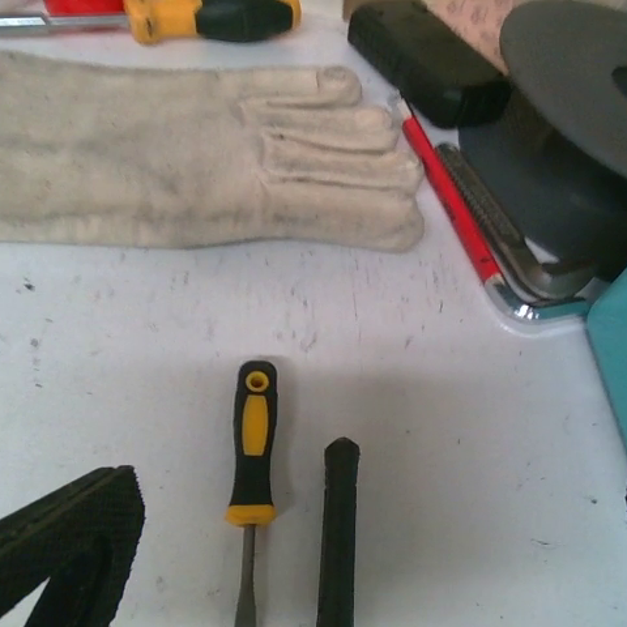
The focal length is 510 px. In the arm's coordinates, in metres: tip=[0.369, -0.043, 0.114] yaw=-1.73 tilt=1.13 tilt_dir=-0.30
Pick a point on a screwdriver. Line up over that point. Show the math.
Screwdriver: pixel (251, 508)
Where the gripper would land: (297, 575)
Offset right in the picture ~ -0.018 m
Offset up in the picture ~ 0.018 m
Picture right, in the arm's axes = (cos(yaw), sin(yaw)) = (cos(-1.73), sin(-1.73)) = (-0.159, -0.987)
Picture up, in the arm's axes = (-sin(yaw), cos(yaw)) = (0.987, -0.159)
Move = offset right * picture right + offset up * picture up = -0.018 * (-0.159, -0.987) + 0.018 * (0.987, -0.159) = (0.021, 0.015) m
New position = tip + move = (0.369, -0.043) + (0.021, 0.015) = (0.390, -0.028) m
Distance to move = sqrt(0.021**2 + 0.015**2) = 0.026 m
Lined up to begin with (within 0.02 m)? 0.026 >= 0.02, so no
